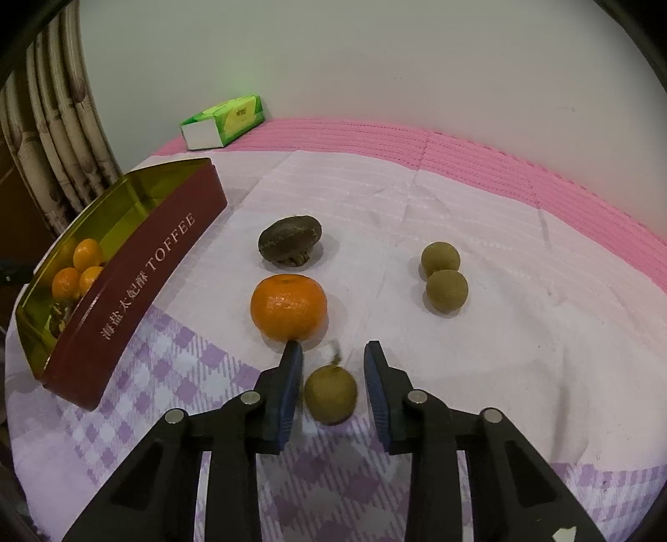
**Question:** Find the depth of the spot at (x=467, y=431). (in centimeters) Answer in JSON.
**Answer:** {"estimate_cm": 6.3}

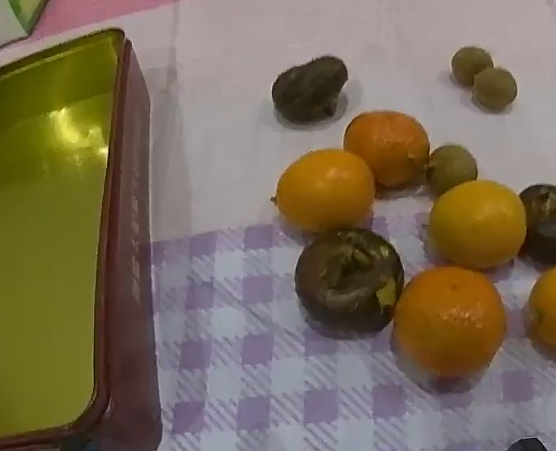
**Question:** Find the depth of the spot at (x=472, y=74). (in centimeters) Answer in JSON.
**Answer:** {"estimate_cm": 26.5}

